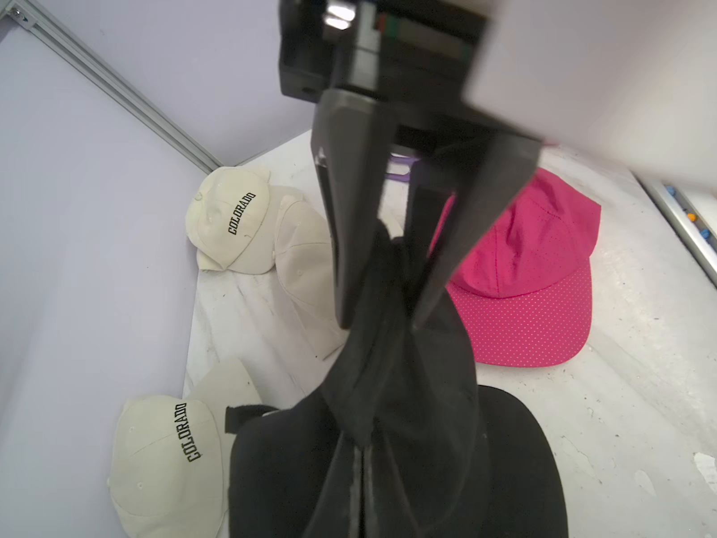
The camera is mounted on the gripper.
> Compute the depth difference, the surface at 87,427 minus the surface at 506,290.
8.9 cm.
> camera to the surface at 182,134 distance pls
69.2 cm.
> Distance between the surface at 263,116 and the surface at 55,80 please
33.7 cm.
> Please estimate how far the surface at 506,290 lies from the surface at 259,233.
42.6 cm.
